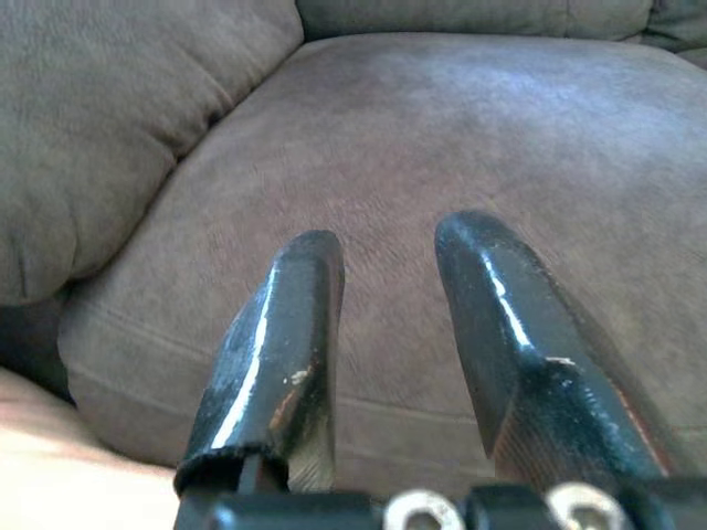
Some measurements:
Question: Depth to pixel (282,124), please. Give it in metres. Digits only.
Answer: 0.341

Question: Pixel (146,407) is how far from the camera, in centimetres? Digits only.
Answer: 26.2

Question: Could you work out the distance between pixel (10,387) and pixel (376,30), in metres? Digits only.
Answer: 0.536

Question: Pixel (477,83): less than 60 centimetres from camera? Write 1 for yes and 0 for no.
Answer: 1

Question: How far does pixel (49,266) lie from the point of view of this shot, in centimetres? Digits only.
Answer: 22.4

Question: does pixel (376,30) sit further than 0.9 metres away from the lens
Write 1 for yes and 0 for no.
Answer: 0

